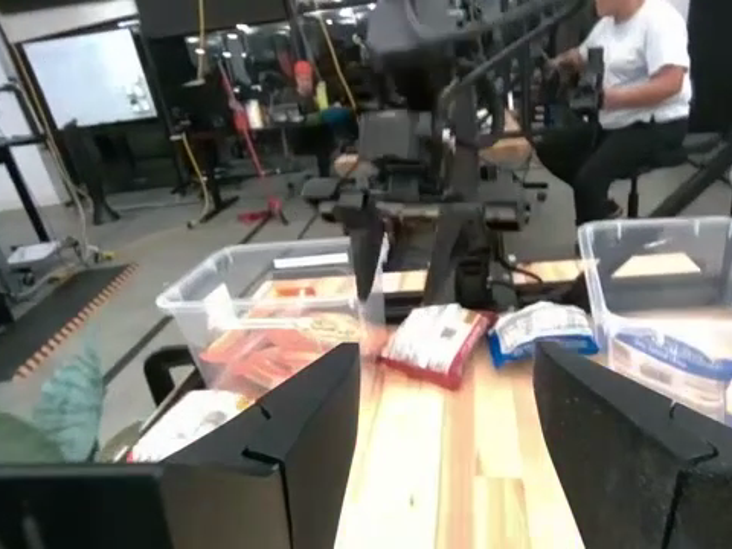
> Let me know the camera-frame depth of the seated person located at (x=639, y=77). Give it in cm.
181.2 centimeters
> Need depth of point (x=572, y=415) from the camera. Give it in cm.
8.3 centimeters
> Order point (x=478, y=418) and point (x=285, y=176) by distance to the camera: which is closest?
Point (x=478, y=418)
